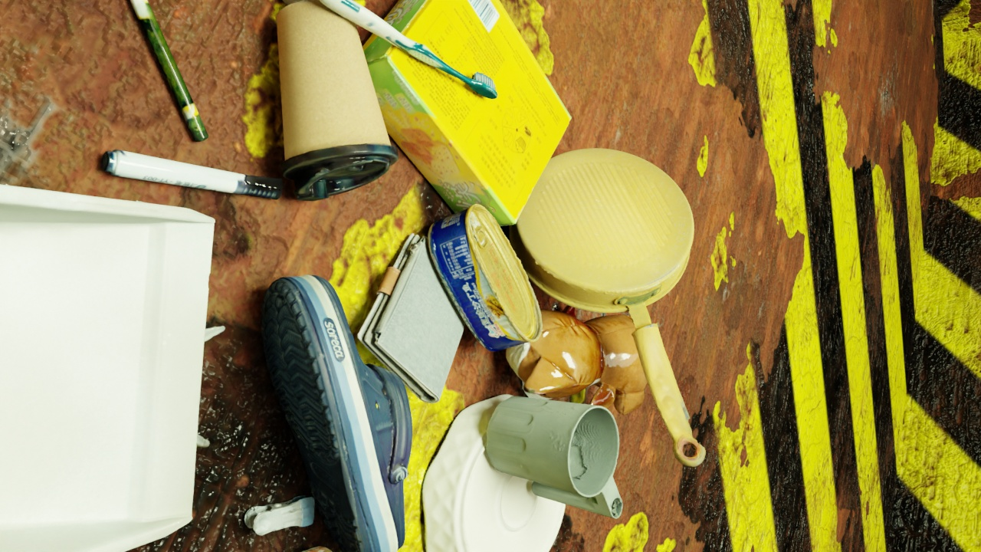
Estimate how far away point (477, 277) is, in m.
0.66
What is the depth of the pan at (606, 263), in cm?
73.2
